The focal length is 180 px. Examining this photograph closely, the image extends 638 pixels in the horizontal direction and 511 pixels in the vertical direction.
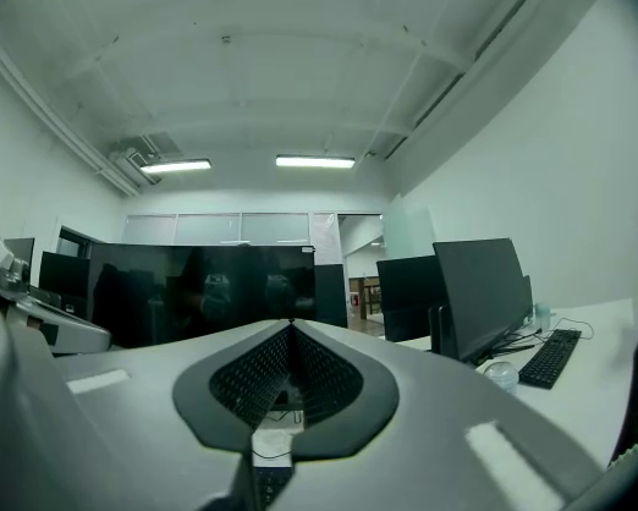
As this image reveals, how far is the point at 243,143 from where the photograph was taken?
281.1 cm

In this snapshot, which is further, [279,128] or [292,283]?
[279,128]

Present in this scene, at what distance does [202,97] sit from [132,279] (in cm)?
289.6

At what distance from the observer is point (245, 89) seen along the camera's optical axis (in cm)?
175.2

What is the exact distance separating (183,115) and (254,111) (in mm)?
1127

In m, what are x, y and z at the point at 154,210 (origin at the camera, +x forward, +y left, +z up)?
(2.520, 2.991, 0.739)

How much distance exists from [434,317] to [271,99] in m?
2.993

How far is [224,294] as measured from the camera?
351mm

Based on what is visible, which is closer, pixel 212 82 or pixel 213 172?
pixel 212 82

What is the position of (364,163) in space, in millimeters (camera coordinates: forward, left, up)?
(3549, -1004, 1910)

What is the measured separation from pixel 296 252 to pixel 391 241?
9.235 feet

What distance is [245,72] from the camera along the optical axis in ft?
4.935

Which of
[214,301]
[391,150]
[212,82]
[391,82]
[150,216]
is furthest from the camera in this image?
[391,150]

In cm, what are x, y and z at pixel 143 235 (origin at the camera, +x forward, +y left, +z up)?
(240.7, 309.0, 26.4)

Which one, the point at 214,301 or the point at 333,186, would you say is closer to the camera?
the point at 214,301

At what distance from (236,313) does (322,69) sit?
2749 millimetres

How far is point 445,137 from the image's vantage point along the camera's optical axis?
2027mm

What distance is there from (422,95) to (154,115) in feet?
13.824

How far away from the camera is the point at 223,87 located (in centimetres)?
162.9

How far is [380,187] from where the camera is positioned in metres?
3.510

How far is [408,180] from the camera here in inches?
117.58

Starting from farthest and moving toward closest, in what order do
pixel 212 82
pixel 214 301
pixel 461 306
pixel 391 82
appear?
1. pixel 391 82
2. pixel 212 82
3. pixel 461 306
4. pixel 214 301

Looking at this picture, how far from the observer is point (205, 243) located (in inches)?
104.28
